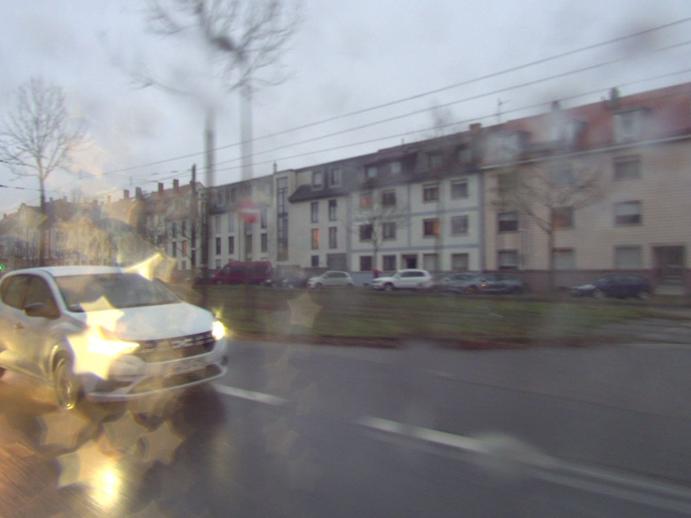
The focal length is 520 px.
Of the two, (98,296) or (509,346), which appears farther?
(509,346)

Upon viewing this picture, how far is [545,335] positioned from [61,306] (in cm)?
774

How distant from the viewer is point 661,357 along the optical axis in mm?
7878

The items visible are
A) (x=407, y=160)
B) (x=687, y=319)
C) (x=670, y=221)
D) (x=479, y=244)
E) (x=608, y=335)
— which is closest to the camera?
(x=608, y=335)

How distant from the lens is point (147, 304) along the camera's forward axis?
22.2 ft

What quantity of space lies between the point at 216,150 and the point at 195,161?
19.6 inches

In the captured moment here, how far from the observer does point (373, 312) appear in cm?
1655

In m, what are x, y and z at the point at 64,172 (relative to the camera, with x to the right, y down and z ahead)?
(-12.97, -3.90, 23.52)

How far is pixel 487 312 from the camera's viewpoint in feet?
53.3

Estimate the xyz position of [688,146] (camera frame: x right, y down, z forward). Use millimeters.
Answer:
(21491, -6846, 33538)

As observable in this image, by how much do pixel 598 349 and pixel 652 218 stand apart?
31086mm

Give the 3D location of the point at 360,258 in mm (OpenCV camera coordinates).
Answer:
(1446, -44, 51497)

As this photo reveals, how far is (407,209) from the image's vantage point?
4788 cm

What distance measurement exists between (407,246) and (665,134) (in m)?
21.2

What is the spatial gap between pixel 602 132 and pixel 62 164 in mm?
21615

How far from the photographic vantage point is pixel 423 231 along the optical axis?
4662 cm

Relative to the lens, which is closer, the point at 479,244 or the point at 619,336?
the point at 619,336

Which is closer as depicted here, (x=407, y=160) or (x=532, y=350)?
(x=532, y=350)

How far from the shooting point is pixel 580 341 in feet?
28.9

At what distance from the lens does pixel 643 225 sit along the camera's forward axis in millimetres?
35120

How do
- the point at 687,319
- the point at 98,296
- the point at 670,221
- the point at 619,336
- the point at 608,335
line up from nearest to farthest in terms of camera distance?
the point at 98,296, the point at 619,336, the point at 608,335, the point at 687,319, the point at 670,221

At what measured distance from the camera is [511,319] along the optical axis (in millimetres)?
13617

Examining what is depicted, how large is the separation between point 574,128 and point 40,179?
70.6 ft
